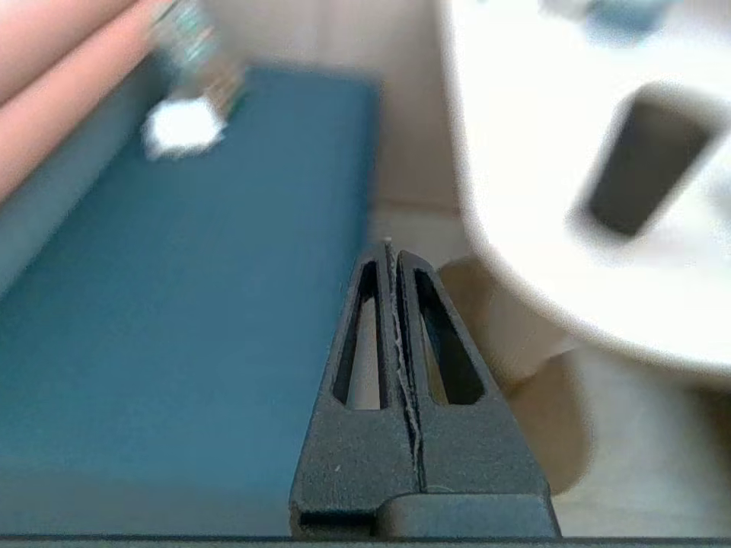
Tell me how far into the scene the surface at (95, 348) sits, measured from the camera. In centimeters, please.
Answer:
67
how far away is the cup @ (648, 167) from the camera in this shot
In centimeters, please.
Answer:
42
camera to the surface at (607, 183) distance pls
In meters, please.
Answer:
0.45
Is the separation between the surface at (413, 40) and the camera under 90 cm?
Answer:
no
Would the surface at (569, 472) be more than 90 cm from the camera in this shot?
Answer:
yes
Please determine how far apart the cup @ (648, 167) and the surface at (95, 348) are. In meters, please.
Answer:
0.69
